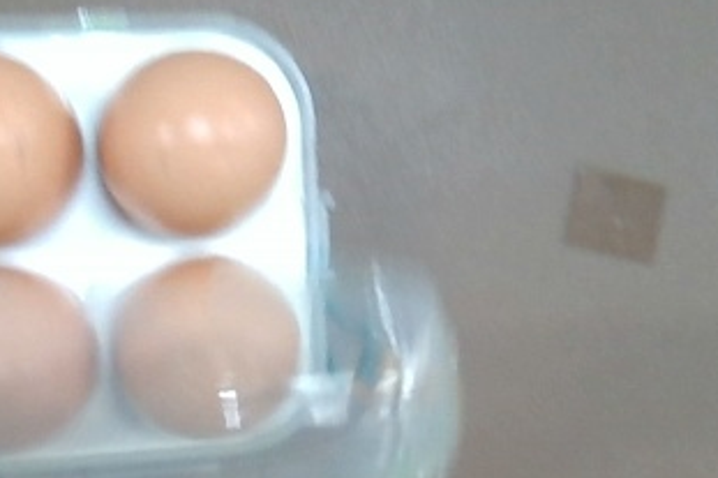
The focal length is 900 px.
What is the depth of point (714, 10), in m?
0.26
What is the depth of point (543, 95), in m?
0.25
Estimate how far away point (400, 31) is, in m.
0.24
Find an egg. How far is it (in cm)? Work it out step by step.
Location: (192, 135)
Edges: (100, 143), (285, 143)
Span in the image = 285 - 100 = 185 px
Actual span ≈ 3.9 cm
Depth = focal length · actual span / span in the image = 900 · 3.9 / 185 = 19.0 cm
